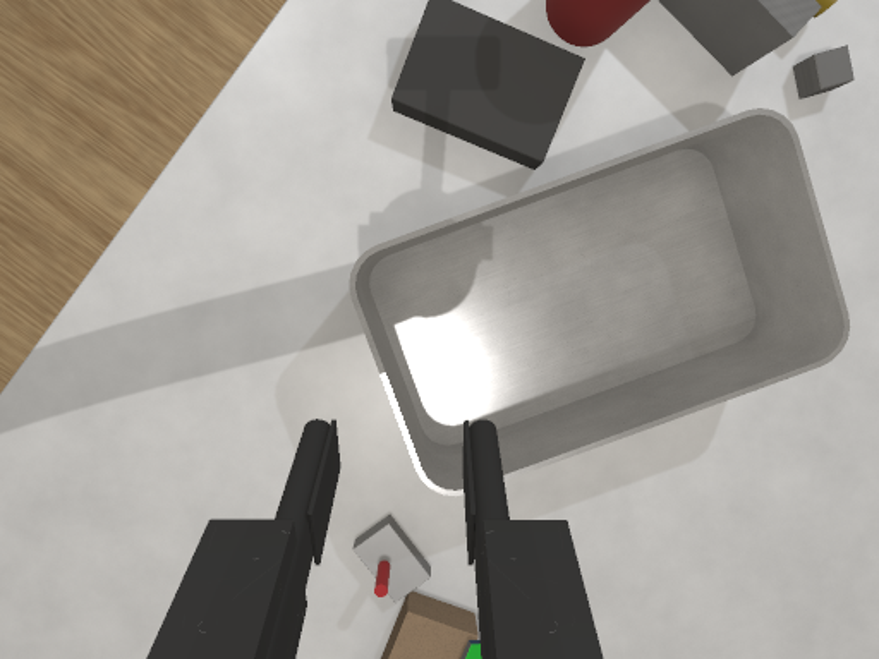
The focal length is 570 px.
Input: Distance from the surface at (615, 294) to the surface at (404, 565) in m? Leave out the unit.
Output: 0.310
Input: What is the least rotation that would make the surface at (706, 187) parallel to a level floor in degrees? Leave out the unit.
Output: 0
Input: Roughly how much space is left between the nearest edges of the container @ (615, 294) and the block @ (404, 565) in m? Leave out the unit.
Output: 0.077
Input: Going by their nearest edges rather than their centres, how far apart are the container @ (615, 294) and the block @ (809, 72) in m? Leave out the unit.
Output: 0.092
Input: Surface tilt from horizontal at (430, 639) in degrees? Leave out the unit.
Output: 0
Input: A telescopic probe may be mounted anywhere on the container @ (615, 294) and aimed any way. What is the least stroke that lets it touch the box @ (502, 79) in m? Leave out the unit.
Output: 0.022
